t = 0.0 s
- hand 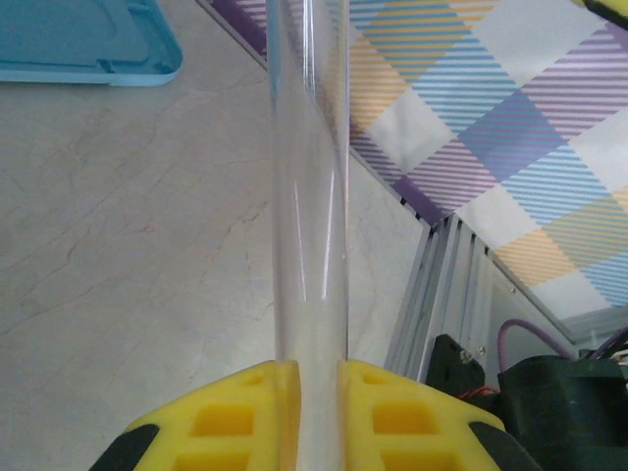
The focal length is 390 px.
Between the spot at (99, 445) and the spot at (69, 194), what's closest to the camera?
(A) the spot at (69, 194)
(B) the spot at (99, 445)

(B)

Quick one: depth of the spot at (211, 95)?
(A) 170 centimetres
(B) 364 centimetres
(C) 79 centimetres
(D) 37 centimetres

(D)

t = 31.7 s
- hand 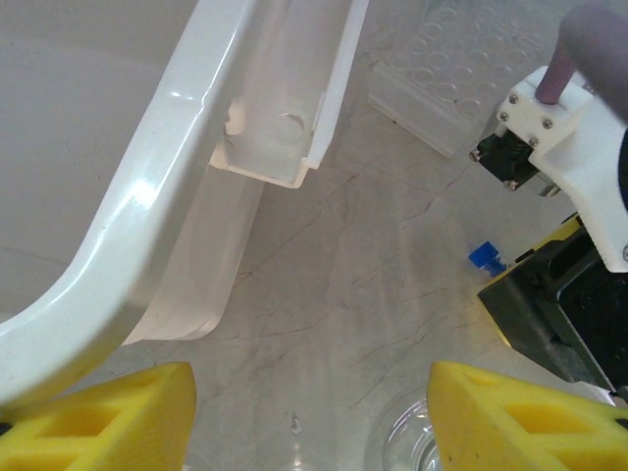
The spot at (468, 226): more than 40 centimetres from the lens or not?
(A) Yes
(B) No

(B)

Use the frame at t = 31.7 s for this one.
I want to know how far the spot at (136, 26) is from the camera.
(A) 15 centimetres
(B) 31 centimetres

(B)

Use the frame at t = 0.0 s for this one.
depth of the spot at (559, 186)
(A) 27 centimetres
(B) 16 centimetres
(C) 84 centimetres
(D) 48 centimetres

(D)

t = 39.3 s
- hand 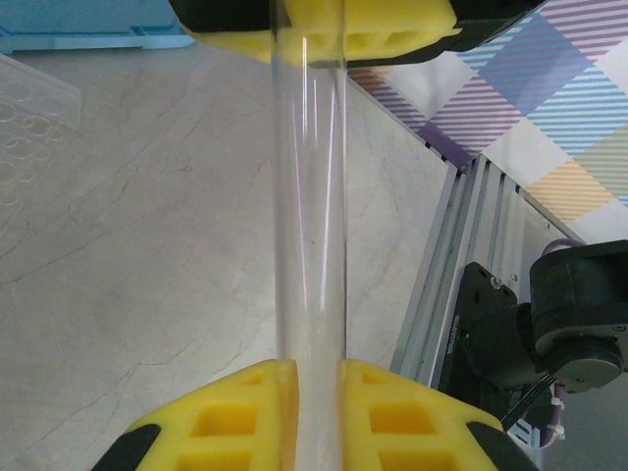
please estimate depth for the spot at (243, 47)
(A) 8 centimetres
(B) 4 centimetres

(A)

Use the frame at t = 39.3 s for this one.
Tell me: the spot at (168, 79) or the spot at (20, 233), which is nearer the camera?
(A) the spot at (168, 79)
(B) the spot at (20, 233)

(B)

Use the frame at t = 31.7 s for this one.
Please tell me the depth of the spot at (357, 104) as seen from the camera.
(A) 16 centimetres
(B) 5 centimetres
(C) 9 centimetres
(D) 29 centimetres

(D)

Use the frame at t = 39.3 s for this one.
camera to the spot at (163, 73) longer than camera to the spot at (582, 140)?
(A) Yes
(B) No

(B)

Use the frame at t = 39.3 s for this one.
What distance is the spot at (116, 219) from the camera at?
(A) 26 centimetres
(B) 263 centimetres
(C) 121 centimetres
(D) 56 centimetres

(A)

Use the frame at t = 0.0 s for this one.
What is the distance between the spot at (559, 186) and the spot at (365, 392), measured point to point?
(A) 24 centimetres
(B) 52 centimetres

(B)

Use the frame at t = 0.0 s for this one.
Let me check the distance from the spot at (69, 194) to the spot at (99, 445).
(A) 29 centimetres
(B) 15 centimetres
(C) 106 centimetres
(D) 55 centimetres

(B)

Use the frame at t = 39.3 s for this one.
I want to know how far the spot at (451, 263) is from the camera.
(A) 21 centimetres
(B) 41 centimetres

(B)

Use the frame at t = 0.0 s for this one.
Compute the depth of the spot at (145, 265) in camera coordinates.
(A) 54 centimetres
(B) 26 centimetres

(B)

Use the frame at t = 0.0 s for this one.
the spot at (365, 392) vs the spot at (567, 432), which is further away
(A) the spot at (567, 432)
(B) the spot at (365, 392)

(A)

